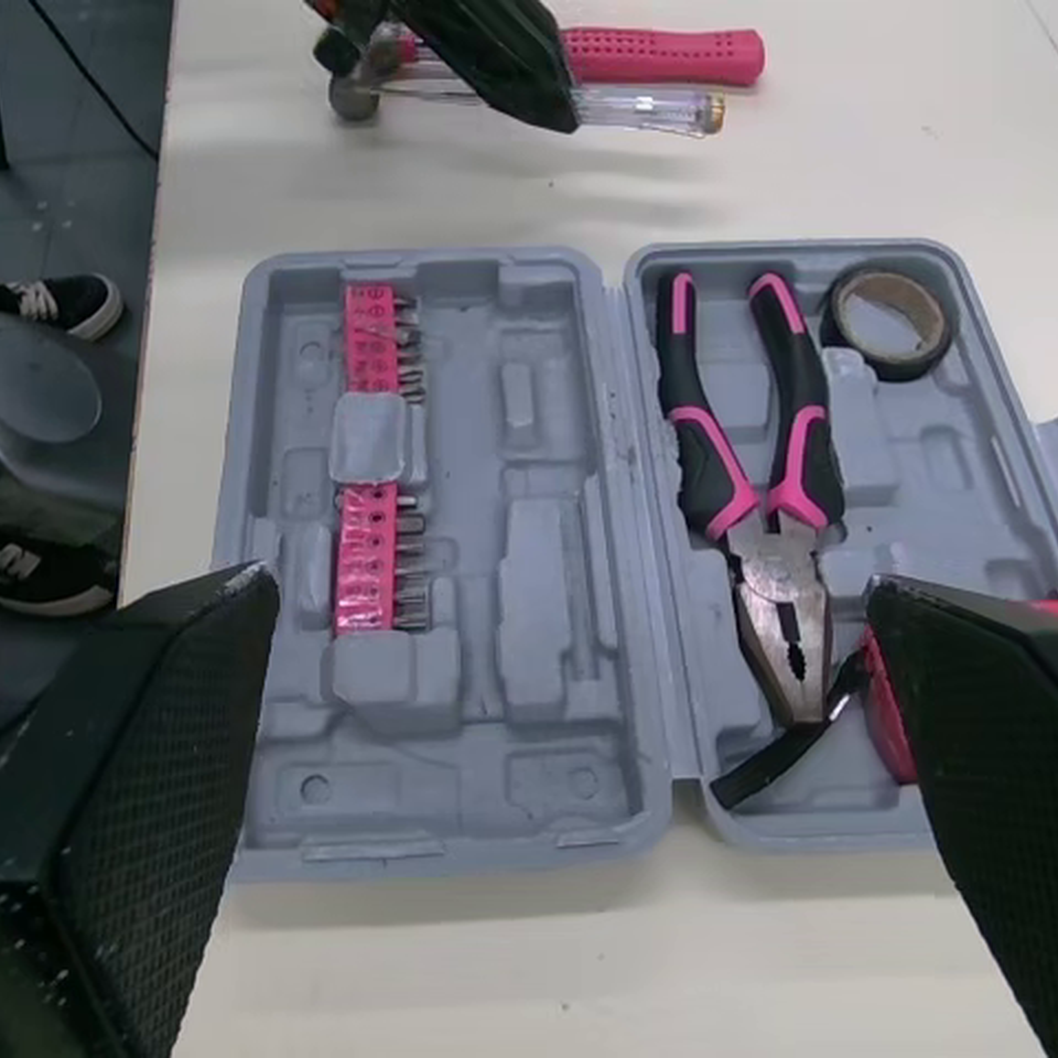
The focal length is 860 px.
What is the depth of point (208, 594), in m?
0.082
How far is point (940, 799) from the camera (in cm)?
8.7
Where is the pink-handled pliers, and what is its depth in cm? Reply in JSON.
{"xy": [768, 538], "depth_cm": 25.1}
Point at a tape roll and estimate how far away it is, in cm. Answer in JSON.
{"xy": [880, 314], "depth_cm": 30.1}
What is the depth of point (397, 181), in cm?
32.2
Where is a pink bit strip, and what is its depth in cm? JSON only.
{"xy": [743, 497], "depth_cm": 25.1}
